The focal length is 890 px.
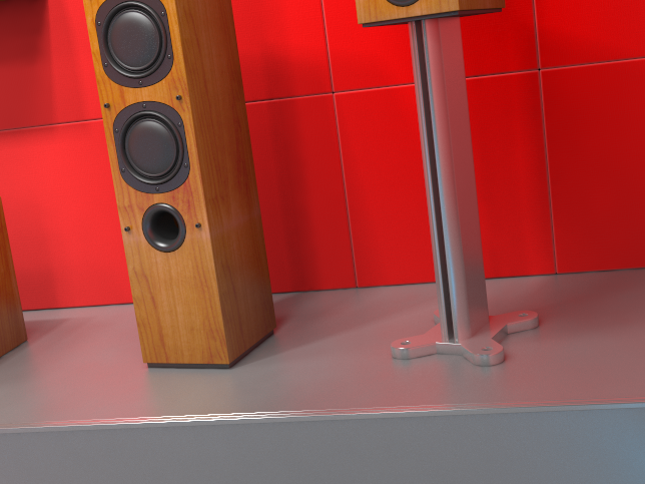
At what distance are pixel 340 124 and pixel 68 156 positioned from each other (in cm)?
74

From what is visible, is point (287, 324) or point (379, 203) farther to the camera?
point (379, 203)

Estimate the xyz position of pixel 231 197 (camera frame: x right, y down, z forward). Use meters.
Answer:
(-0.19, -0.09, 1.83)

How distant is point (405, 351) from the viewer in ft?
5.65

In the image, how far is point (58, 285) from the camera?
245cm

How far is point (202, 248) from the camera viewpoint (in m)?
1.76

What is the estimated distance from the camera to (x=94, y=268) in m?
2.42

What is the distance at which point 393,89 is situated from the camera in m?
2.15

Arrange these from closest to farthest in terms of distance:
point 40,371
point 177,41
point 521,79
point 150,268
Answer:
point 177,41 < point 150,268 < point 40,371 < point 521,79

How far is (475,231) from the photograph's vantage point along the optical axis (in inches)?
68.9

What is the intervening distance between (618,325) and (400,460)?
0.56 m

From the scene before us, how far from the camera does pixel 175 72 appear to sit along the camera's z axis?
168 cm

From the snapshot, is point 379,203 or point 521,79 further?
point 379,203

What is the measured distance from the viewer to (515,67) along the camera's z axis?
81.7 inches

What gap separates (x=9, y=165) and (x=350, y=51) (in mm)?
976

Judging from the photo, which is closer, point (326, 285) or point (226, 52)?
point (226, 52)

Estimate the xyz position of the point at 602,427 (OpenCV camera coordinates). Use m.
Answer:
(0.45, 0.29, 1.42)

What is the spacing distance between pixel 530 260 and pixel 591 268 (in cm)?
15

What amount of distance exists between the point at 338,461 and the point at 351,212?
2.76 ft

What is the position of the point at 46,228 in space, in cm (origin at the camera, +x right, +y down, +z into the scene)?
(-74, -4, 242)

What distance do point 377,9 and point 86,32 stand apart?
98 centimetres

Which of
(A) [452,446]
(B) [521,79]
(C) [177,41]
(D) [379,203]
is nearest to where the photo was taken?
(A) [452,446]

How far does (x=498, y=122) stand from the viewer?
2111mm
